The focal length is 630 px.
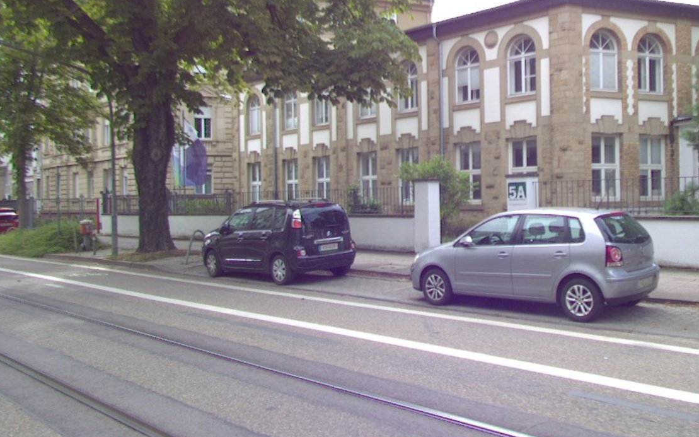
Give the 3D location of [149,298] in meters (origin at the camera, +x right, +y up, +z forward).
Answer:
(-3.23, -1.27, 11.02)

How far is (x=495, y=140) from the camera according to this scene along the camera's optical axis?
860 inches

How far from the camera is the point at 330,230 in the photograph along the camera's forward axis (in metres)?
12.9

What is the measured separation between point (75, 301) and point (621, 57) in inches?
694

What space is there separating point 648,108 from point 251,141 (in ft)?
66.4

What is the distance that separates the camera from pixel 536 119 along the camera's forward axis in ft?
67.2

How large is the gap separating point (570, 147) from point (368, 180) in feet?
32.6

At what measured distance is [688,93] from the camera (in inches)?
811

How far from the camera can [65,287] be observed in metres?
13.0

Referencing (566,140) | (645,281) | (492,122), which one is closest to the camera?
(645,281)

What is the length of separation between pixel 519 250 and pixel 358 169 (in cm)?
1942

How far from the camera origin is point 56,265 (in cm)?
1927

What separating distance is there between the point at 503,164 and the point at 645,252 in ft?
46.4

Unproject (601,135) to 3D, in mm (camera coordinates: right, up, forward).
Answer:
(8496, 2694, 20224)

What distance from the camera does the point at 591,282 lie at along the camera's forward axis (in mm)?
7710

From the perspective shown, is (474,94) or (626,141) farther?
(474,94)

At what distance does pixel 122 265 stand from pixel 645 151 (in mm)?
16869

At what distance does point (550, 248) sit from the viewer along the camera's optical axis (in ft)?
26.6

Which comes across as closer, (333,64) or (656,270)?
(656,270)

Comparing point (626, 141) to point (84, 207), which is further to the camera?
point (84, 207)

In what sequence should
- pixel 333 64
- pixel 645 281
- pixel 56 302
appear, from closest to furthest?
pixel 645 281, pixel 56 302, pixel 333 64

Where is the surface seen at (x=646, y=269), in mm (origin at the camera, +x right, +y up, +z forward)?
(3888, -660, 7837)

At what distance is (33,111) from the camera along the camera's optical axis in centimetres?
2672
